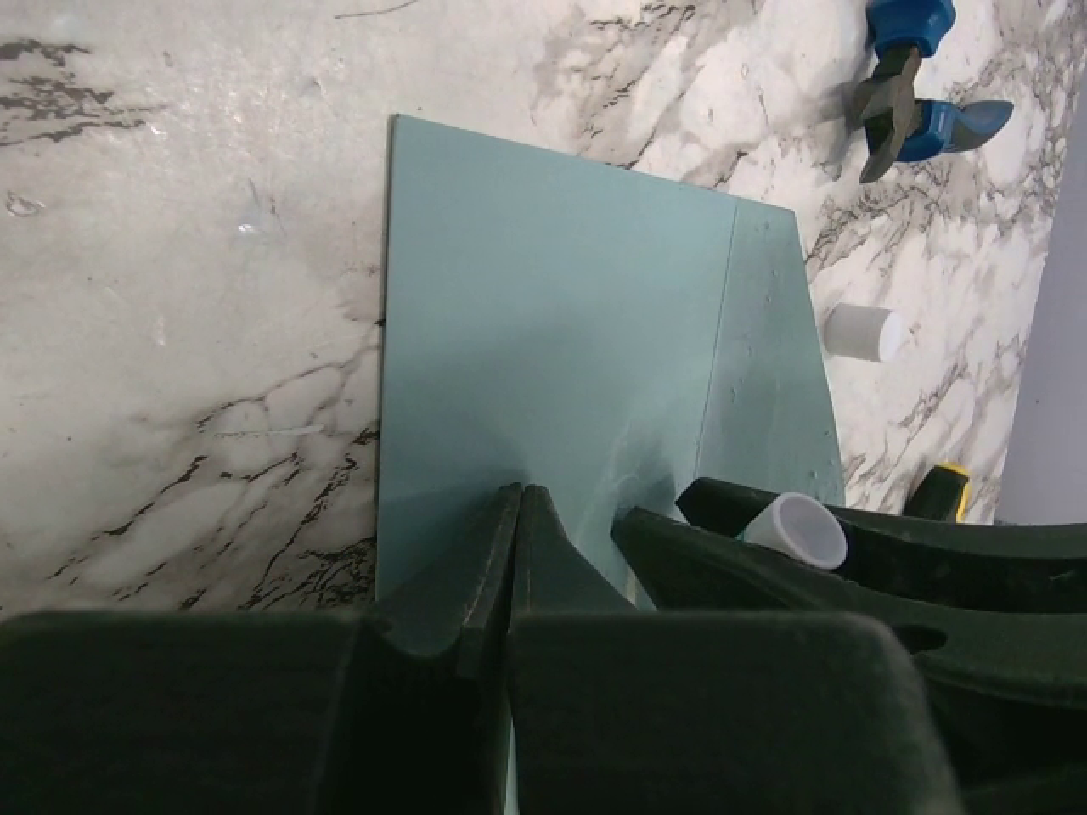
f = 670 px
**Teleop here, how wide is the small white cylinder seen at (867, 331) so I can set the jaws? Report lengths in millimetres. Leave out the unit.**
18

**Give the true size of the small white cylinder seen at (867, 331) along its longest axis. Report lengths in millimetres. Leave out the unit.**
28

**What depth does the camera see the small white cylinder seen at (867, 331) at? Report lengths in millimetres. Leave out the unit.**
241

